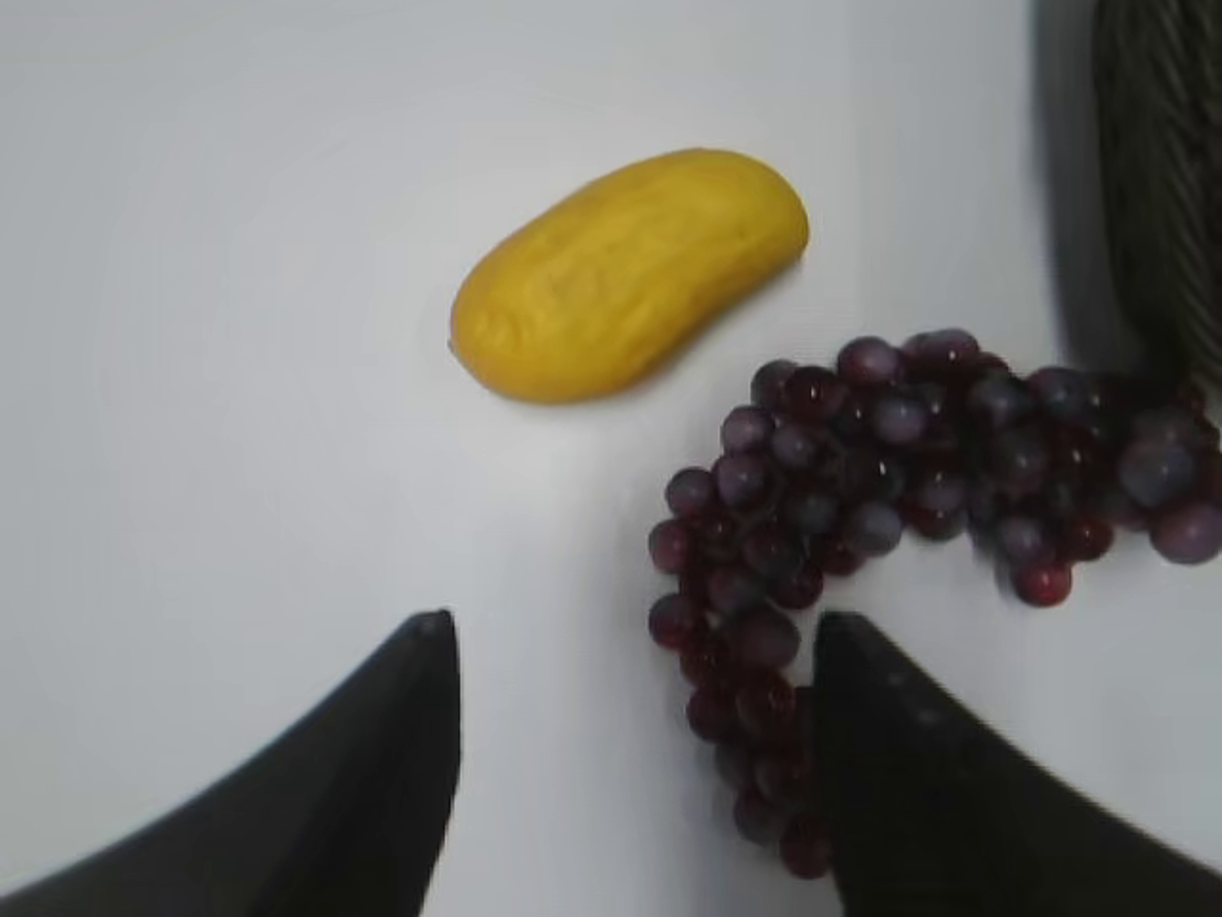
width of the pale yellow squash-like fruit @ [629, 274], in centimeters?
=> The pale yellow squash-like fruit @ [629, 274]: about 6.1 centimeters.
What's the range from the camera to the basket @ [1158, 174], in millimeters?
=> Roughly 268 millimeters.
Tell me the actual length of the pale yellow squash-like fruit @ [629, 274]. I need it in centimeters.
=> close to 11.5 centimeters
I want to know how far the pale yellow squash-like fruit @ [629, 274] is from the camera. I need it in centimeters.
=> About 28.8 centimeters from the camera.
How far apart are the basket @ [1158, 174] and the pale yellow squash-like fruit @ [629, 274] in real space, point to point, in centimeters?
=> About 15.2 centimeters apart.
